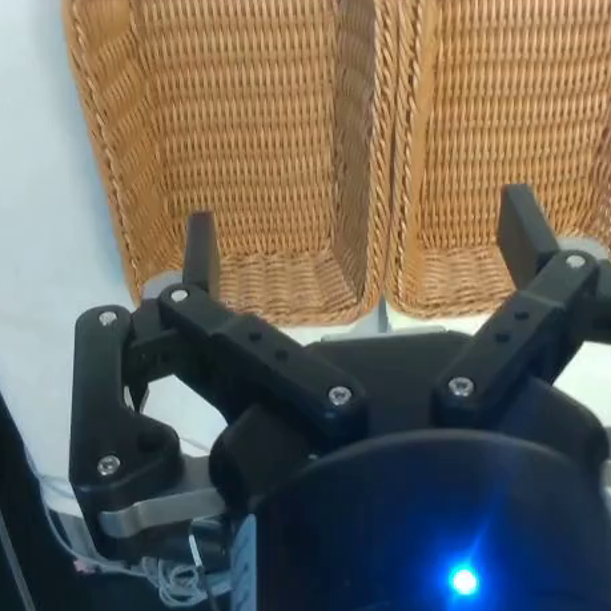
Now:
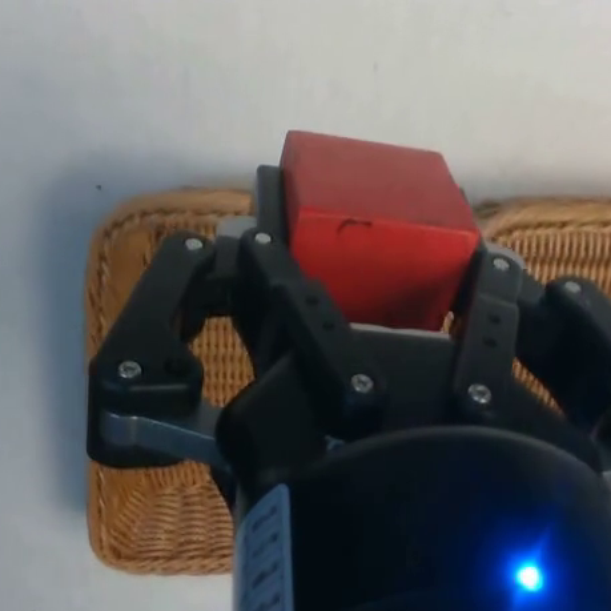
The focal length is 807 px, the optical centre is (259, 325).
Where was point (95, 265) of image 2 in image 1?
[70, 27]
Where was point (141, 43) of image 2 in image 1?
out of view
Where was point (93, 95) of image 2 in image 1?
out of view
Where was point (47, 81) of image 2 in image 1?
out of view
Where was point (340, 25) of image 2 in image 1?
out of view
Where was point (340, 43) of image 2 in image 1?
out of view
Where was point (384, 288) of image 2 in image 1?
out of view
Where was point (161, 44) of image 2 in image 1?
out of view
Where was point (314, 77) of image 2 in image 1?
out of view
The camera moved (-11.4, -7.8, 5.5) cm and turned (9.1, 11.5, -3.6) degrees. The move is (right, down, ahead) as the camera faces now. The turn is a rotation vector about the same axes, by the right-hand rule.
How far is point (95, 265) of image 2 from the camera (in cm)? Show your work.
Same point in image 1: (70, 27)
Lens distortion: small
Without the rotation = (70, 27) rotated by (-9.1, -11.5, 3.6) degrees = (-82, 135)
Disparity in x = -82 - 95 = -177 px
Pixels from centre = -82 - 259 = -341 px
Depth = (focal length · move right - pixels from centre · move ahead) / disparity = (807 · (-11.4) - (-341) · 5.5) / (-177) = (-9199.8 - (-1875.5)) / (-177) = -7324.3 / (-177) = 41.4 cm
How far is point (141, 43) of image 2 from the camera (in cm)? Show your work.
Same point in image 1: out of view, so can't triangulate
Estimated depth ≈ 42.0 cm
